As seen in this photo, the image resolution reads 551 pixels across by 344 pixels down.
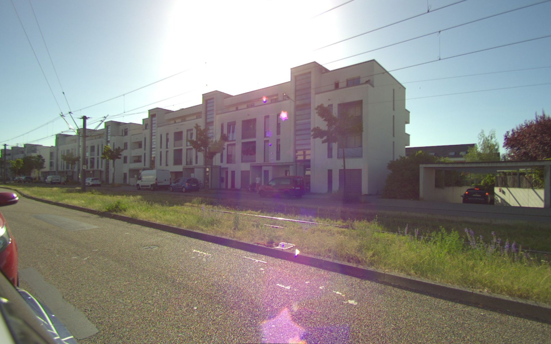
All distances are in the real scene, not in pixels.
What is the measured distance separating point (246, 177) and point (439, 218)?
1030 inches

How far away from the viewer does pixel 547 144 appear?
68.6ft

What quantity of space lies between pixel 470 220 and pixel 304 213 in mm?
6057

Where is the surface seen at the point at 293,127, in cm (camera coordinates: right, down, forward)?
(234, -451, 3070)

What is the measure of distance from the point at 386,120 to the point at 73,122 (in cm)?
3020

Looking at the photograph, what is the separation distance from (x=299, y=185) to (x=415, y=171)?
8.75m

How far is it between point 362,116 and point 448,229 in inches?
739

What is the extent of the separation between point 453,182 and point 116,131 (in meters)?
61.7

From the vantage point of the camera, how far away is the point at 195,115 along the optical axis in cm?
4585

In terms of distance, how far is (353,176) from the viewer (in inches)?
1037

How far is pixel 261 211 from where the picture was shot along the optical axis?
12.5 m

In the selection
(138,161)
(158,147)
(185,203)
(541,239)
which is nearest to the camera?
(541,239)

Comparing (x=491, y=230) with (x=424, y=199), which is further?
(x=424, y=199)

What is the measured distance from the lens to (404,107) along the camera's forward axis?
34.6m

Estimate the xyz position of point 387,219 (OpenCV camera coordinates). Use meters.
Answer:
(4.36, 1.77, 10.75)

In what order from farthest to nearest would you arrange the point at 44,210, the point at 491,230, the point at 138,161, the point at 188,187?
the point at 138,161 → the point at 188,187 → the point at 44,210 → the point at 491,230

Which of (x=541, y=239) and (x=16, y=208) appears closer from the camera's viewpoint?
(x=541, y=239)

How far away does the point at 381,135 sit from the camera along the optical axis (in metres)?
28.3

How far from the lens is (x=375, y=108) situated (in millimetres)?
26966

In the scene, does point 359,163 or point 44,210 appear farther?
point 359,163

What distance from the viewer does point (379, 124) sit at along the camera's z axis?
1098 inches

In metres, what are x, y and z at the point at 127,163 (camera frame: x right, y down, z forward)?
(-29.68, -1.49, 58.99)

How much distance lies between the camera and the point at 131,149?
58.9 meters
